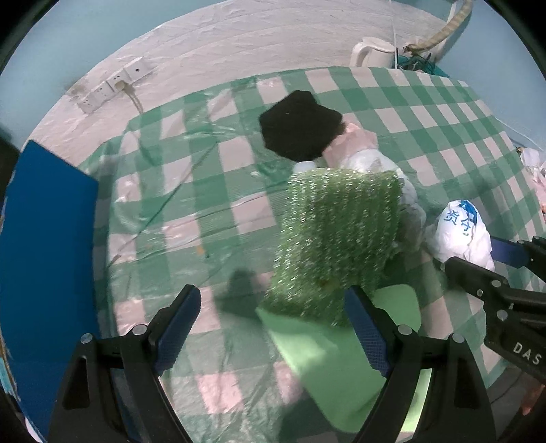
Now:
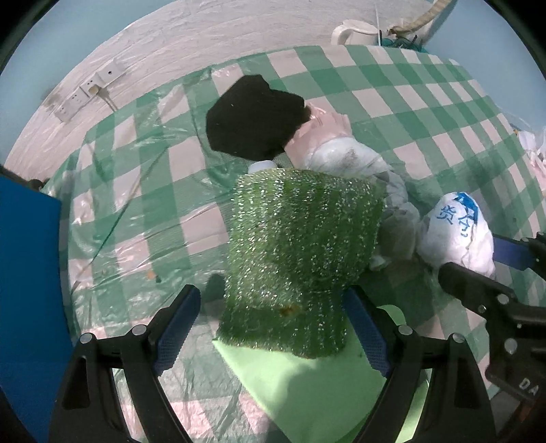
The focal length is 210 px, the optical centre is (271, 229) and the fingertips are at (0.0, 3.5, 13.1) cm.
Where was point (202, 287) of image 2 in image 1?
[249, 263]
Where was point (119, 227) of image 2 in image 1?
[168, 207]
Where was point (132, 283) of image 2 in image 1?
[179, 258]
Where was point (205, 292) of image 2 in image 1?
[252, 266]
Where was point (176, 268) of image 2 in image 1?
[226, 245]
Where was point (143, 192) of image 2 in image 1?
[194, 178]
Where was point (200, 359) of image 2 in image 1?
[241, 328]
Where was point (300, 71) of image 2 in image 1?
[332, 88]
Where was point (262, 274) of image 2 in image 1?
[308, 247]
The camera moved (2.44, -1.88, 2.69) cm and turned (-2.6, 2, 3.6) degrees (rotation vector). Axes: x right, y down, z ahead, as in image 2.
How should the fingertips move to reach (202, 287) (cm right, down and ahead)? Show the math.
Same point in image 1: (249, 263)
Lens distortion: too large to triangulate
Estimated depth ≈ 12.6 cm
Right of the camera ≈ -4.5 cm
Down from the camera ≈ 3.7 cm
From the fingertips = (right, down, depth) − fingertips = (-4.5, 3.7, 12.6) − (0.0, 3.5, 13.1) = (-4.5, 0.2, -0.5) cm
Between the fingers? maybe
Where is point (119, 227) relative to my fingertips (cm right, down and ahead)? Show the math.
Same point in image 1: (168, 207)
Lens distortion: too large to triangulate
Estimated depth ≈ 13.3 cm
Right of the camera ≈ -11.9 cm
Down from the camera ≈ -0.1 cm
From the fingertips = (right, down, depth) − fingertips = (-11.9, -0.1, 13.3) − (0.0, 3.5, 13.1) = (-11.9, -3.6, 0.2) cm
Between the fingers? no
